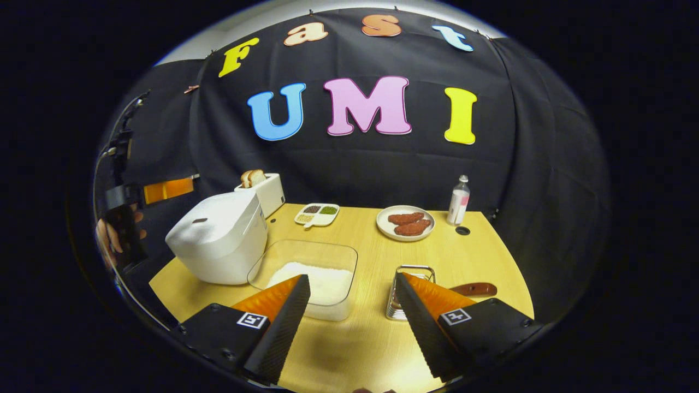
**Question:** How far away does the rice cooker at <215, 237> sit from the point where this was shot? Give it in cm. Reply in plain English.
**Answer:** 26 cm from the camera.

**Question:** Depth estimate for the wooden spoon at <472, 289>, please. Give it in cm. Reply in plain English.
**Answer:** Roughly 27 cm from the viewpoint.

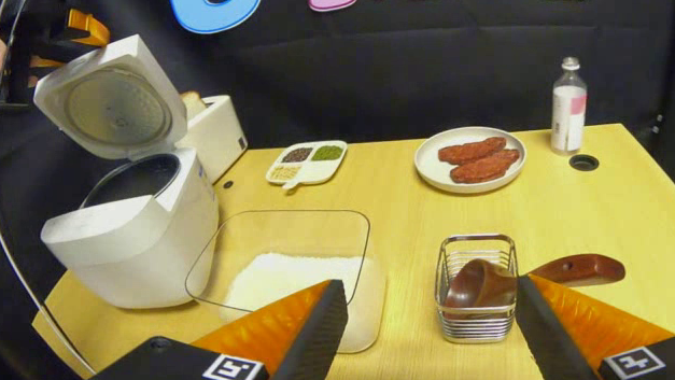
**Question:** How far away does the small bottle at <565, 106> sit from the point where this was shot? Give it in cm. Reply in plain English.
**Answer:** 46 cm from the camera.

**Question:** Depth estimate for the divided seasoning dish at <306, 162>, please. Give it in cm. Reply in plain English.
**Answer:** Roughly 72 cm from the viewpoint.

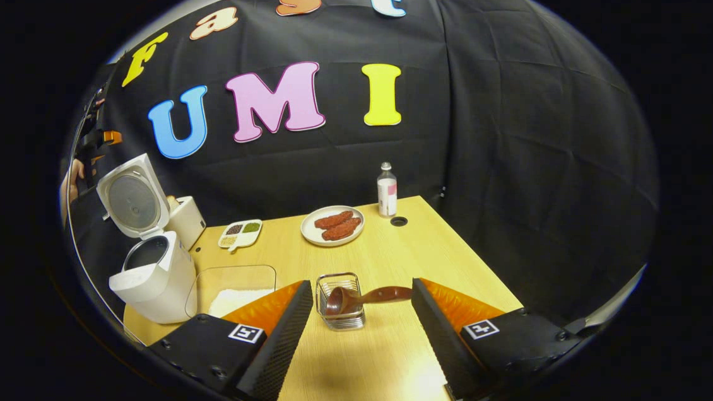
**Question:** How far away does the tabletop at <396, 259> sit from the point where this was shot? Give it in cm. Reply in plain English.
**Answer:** 46 cm from the camera.

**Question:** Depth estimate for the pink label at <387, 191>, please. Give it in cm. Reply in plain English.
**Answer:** Roughly 59 cm from the viewpoint.

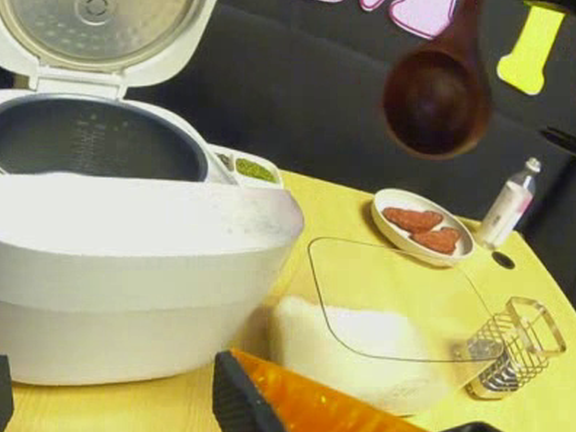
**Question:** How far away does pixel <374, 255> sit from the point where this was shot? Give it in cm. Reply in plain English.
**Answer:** 61 cm from the camera.

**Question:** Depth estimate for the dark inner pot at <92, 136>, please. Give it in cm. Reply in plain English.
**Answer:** Roughly 45 cm from the viewpoint.

